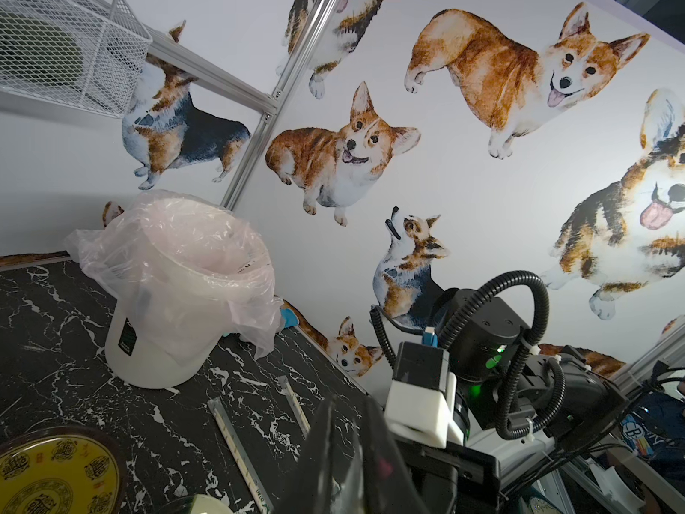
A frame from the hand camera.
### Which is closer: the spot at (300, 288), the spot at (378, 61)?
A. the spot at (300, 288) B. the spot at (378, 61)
B

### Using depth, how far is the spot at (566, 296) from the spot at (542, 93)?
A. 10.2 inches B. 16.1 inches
B

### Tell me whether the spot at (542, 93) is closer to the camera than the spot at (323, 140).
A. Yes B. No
A

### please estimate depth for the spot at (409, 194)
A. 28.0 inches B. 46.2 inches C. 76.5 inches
A

